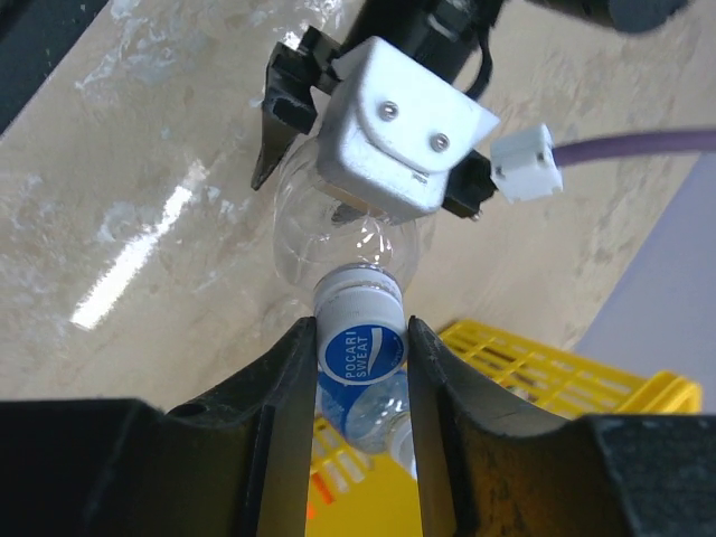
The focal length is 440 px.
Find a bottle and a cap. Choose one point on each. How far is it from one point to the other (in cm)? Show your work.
Bottle: pixel (349, 260), depth ≈ 16.4 cm
Cap: pixel (361, 327), depth ≈ 13.7 cm
Offset across the image ≈ 2.2 cm
Depth offset = 16.4 - 13.7 = 2.7 cm
Total distance = sqrt(offset across the image^2 + depth offset^2) = sqrt(2.2^2 + 2.7^2) = 3.5 cm
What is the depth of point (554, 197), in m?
0.555
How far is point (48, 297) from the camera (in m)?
0.311
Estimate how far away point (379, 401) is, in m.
0.274
